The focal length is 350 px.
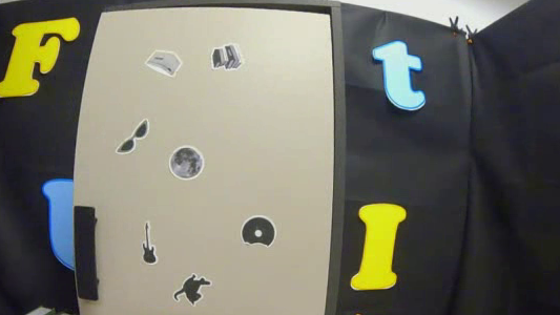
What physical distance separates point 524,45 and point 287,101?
0.396 metres

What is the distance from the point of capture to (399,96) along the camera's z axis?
0.449 metres

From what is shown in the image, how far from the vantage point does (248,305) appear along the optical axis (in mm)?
180

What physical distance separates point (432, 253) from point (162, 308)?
0.385 m

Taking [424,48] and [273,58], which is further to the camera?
[424,48]

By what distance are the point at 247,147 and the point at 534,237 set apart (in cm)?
36.3

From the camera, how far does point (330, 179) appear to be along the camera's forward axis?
0.639ft

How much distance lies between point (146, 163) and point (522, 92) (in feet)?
1.496

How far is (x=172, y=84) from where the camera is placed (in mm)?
202

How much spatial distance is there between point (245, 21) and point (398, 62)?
12.61 inches

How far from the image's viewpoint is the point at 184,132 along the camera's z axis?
0.197 meters

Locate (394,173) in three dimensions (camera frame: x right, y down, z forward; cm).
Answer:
(15.4, 2.4, 43.6)

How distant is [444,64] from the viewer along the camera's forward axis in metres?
0.478

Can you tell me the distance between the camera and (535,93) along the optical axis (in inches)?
13.46

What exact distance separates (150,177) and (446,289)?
44.8cm

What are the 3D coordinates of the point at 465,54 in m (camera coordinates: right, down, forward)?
(0.317, -0.201, 0.491)

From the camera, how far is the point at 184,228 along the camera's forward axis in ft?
0.613

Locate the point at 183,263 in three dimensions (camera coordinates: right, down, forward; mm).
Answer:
(-56, 70, 183)

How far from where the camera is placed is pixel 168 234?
18.6cm

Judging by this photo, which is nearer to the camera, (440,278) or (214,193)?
(214,193)

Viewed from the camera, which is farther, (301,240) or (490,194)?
(490,194)
